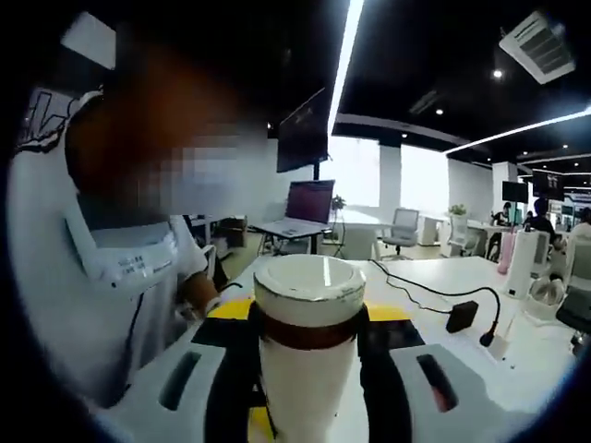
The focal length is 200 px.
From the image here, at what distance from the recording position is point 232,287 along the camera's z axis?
490 mm

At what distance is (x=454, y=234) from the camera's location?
2.50 metres

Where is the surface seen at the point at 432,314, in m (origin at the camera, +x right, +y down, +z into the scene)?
(0.308, 0.239, 0.354)

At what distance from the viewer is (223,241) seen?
8.061 ft

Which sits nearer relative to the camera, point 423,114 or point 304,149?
point 304,149

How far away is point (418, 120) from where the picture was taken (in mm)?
3261

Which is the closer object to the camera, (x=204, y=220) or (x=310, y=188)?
(x=310, y=188)

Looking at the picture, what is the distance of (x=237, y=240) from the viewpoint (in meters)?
2.87

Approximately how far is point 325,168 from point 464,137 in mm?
3525

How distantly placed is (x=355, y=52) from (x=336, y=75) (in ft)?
1.59

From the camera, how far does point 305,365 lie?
0.259 ft

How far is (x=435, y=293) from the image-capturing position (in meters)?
0.46

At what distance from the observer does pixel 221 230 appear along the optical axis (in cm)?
269.2

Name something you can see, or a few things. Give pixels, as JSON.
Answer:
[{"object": "cup lid", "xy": [309, 281]}]

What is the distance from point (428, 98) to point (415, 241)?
98.63 inches

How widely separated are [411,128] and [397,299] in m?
4.20

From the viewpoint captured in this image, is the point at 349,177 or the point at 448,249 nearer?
the point at 448,249

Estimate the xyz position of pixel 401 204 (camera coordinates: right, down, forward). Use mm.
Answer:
(2332, -275, 4362)
